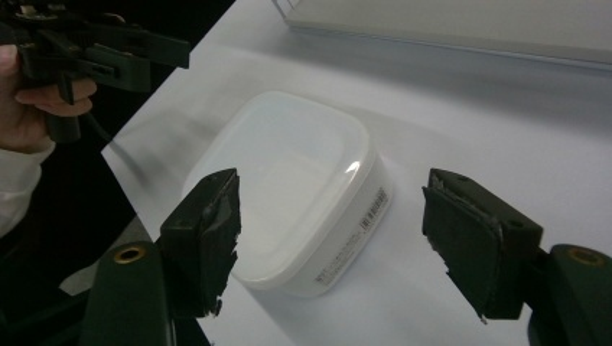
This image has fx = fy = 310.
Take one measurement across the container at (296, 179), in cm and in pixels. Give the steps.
Real size ≈ 13.2 cm
Opposite edges: (216, 137), (361, 248)
Size in pixels = √((361 - 216)² + (248 - 137)²) = 183 px
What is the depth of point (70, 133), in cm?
28.6
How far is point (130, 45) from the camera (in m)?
0.270
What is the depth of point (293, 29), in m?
0.381
